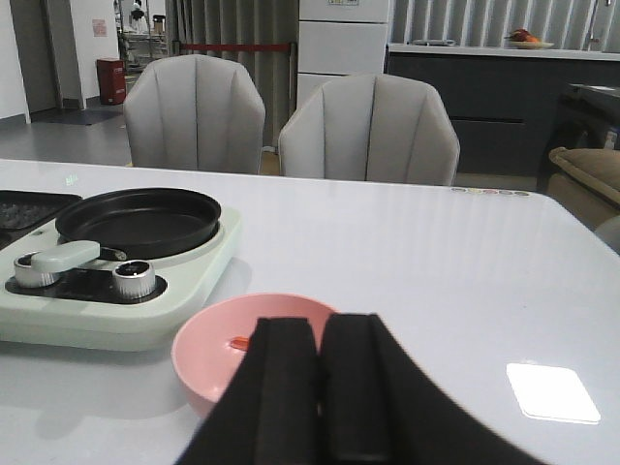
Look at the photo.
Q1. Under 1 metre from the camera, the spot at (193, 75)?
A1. No

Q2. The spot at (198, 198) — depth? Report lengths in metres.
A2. 0.56 metres

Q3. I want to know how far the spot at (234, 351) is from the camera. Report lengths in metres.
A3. 0.37 metres

